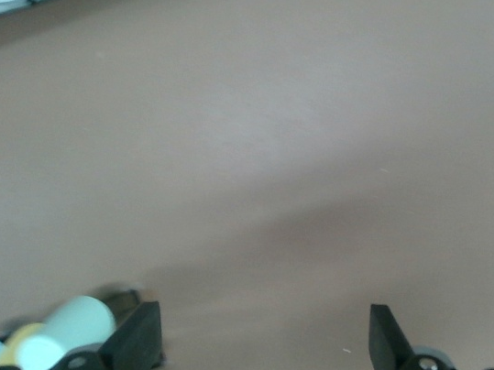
gripper lateral delta to the mint cup at pixel (82, 322) (cm) ... left 24.6
the mint cup at pixel (82, 322) depth value (cm) ... 43.6
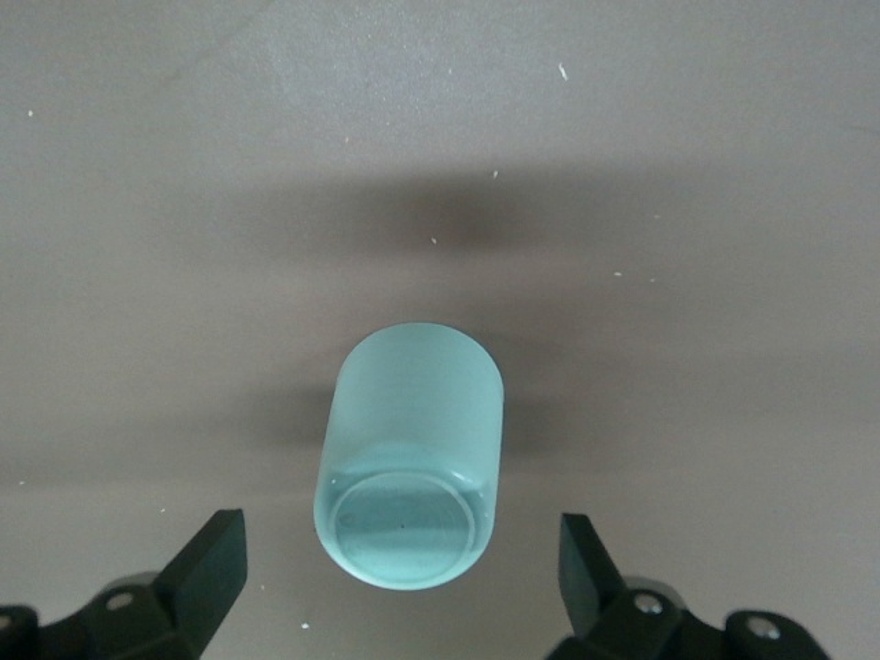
the light blue cup depth value (cm) ... 15.5
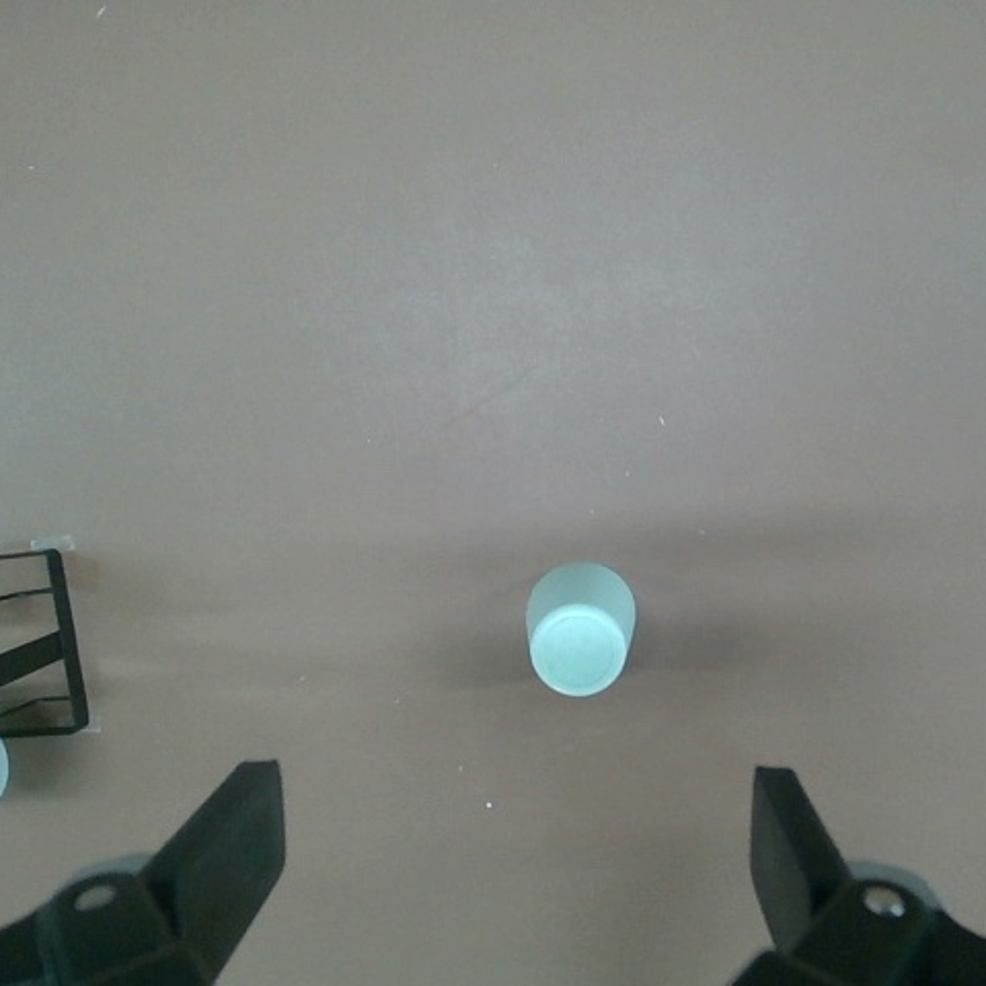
the mint cup at pixel (580, 604) depth value (cm) ... 47.0
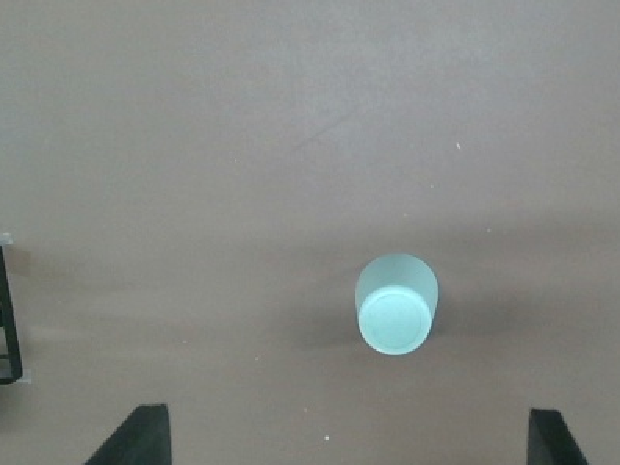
the mint cup at pixel (396, 285) depth value (cm) ... 47.2
